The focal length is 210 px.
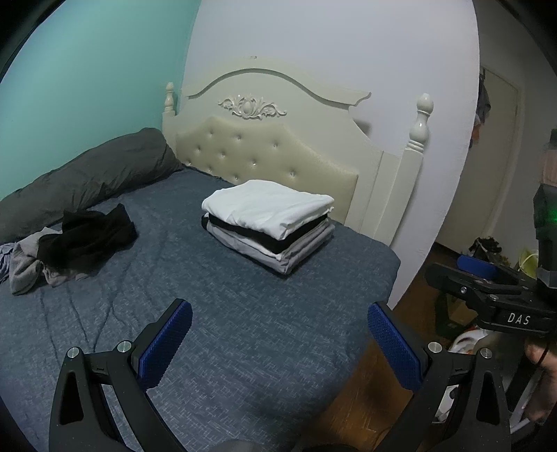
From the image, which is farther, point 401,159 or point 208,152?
point 208,152

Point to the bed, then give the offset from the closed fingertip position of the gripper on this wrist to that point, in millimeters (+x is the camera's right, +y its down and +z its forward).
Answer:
(222,333), offset (-114, 167, 279)

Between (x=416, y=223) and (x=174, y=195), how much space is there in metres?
1.068

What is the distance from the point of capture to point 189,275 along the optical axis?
54.7 cm

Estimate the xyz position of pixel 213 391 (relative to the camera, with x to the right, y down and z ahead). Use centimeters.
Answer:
(-11.3, 27.0, 29.5)

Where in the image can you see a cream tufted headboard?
[267, 152]

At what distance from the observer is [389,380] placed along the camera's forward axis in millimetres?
781

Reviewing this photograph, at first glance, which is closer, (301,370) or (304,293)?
(301,370)

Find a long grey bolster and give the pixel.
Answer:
(87, 173)

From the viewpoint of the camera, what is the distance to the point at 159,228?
2.326 ft

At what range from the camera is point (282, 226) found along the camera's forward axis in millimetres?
470

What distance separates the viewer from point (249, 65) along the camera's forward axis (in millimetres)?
708

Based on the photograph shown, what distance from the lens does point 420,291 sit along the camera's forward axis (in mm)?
1302

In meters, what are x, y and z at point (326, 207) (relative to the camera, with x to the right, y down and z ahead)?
(0.135, -0.083, 0.587)

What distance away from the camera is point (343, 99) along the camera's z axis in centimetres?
60.6

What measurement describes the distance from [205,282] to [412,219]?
2.581ft

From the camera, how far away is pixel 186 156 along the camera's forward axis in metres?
1.150

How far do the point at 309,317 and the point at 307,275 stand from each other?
0.470 feet

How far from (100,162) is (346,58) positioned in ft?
3.926

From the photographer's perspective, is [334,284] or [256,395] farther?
[334,284]
